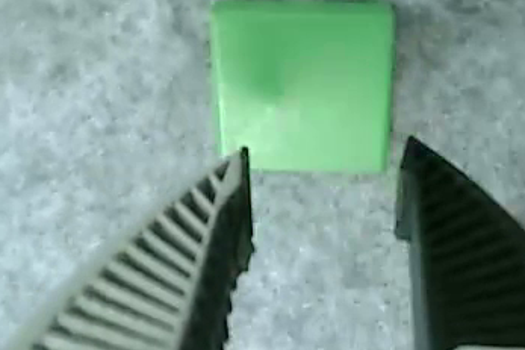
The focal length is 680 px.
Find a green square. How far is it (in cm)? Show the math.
Location: (300, 84)
Edges: (212, 87), (392, 87)
Apparent span = 392 - 212 = 180 px
True span ≈ 3.6 cm
Distance from the camera = focal length · true span / apparent span = 680 · 3.6 / 180 = 13.6 cm
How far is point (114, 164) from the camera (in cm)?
15.3
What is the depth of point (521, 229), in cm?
10.4
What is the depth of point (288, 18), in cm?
13.2
